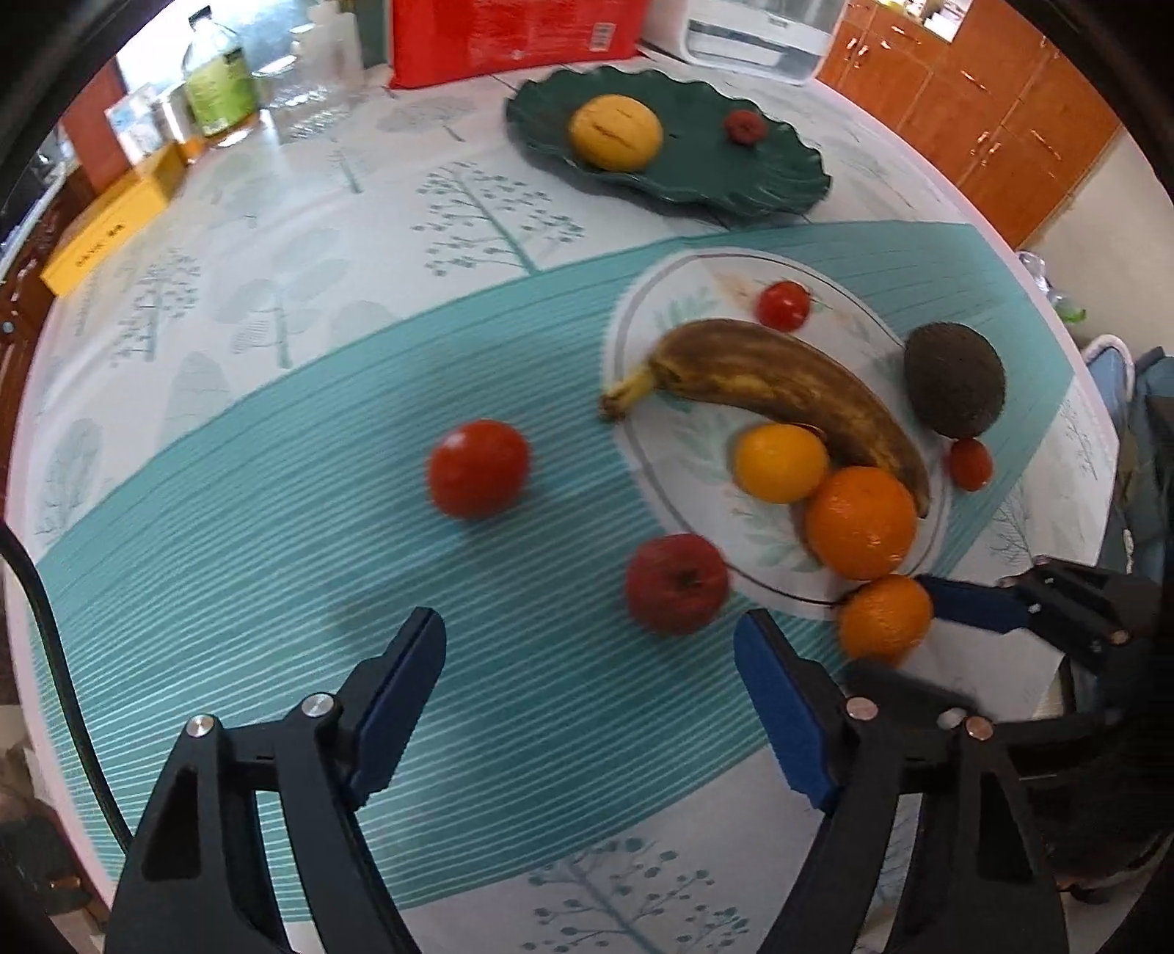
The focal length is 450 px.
From the image, the width of the small red tomato at pixel (478,465) is estimated at 3 cm.
A gripper closing on the red fruit at pixel (679,577) needs an opening of about 3 cm.
The camera sees the small red tomato at pixel (478,465) at a depth of 14 cm.
The distance from the camera to the red fruit at pixel (679,577) is 13 cm.
